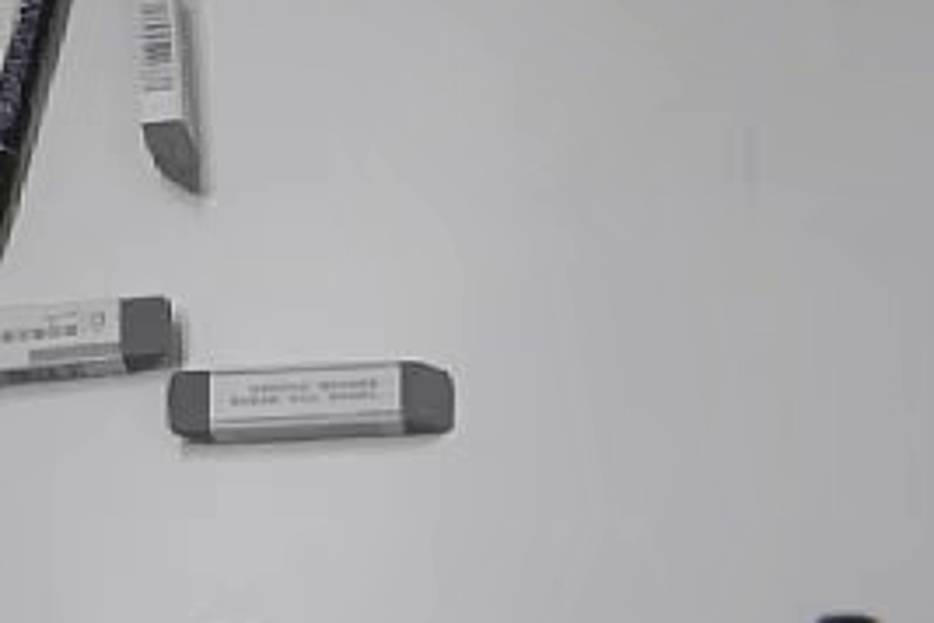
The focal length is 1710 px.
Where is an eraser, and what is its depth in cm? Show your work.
Location: (330, 400)
Edge pixels: (169, 409), (452, 396)
Size in pixels = √((452 - 169)² + (409 - 396)²) = 283 px
Real size ≈ 6.4 cm
Depth = focal length · real size / size in pixels = 1710 · 6.4 / 283 = 38.7 cm
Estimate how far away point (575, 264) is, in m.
0.415
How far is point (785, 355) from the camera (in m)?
0.406
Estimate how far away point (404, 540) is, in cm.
38.9
